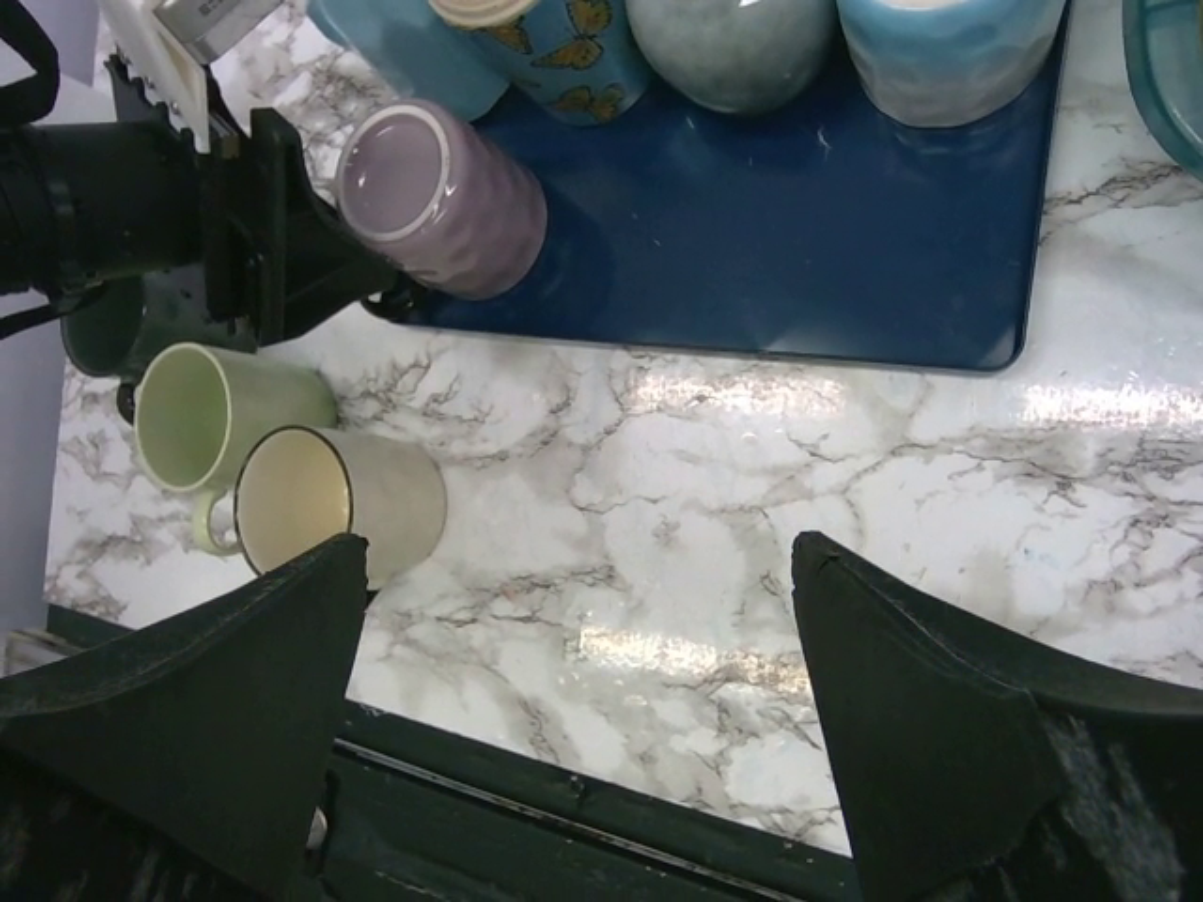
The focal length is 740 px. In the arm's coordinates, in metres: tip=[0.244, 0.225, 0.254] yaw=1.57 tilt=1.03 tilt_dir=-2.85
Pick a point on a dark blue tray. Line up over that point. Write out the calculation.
Dark blue tray: at (812, 230)
Going straight down, the gripper lands at: (805, 534)
Gap right in the picture: about 0.010 m
Gap up in the picture: about 0.152 m
Picture right, in the arm's axes = (cos(yaw), sin(yaw)) = (cos(1.57), sin(1.57)) = (0.001, 1.000)
Picture up, in the arm's axes = (-sin(yaw), cos(yaw)) = (-1.000, 0.001)
Move = gap right * picture right + gap up * picture up = 0.010 * (0.001, 1.000) + 0.152 * (-1.000, 0.001) = (-0.152, 0.010) m
Target = tip + move = (0.244, 0.225) + (-0.152, 0.010) = (0.092, 0.235) m
Distance to move = sqrt((-0.152)^2 + 0.010^2) = 0.152 m
Lined up already (within 0.02 m)? 0.152 >= 0.02, so no
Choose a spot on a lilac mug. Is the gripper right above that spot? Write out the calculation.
Lilac mug: at (433, 196)
Going straight down, the gripper lands at: (805, 534)
Gap right in the picture: about -0.155 m
Gap up in the picture: about 0.167 m
Picture right, in the arm's axes = (cos(yaw), sin(yaw)) = (cos(1.57), sin(1.57)) = (0.001, 1.000)
Picture up, in the arm's axes = (-sin(yaw), cos(yaw)) = (-1.000, 0.001)
Move = gap right * picture right + gap up * picture up = -0.155 * (0.001, 1.000) + 0.167 * (-1.000, 0.001) = (-0.167, -0.155) m
Target = tip + move = (0.244, 0.225) + (-0.167, -0.155) = (0.077, 0.070) m
Distance to move = sqrt((-0.167)^2 + (-0.155)^2) = 0.228 m
Lined up (within 0.02 m)? 0.228 >= 0.02, so no
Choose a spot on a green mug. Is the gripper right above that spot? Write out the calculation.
Green mug: at (211, 403)
Going straight down, the gripper lands at: (805, 534)
Gap right in the picture: about -0.366 m
Gap up in the picture: about 0.087 m
Picture right, in the arm's axes = (cos(yaw), sin(yaw)) = (cos(1.57), sin(1.57)) = (0.001, 1.000)
Picture up, in the arm's axes = (-sin(yaw), cos(yaw)) = (-1.000, 0.001)
Move = gap right * picture right + gap up * picture up = -0.366 * (0.001, 1.000) + 0.087 * (-1.000, 0.001) = (-0.087, -0.366) m
Target = tip + move = (0.244, 0.225) + (-0.087, -0.366) = (0.157, -0.141) m
Distance to move = sqrt((-0.087)^2 + (-0.366)^2) = 0.376 m
Lined up (within 0.02 m)? 0.376 >= 0.02, so no
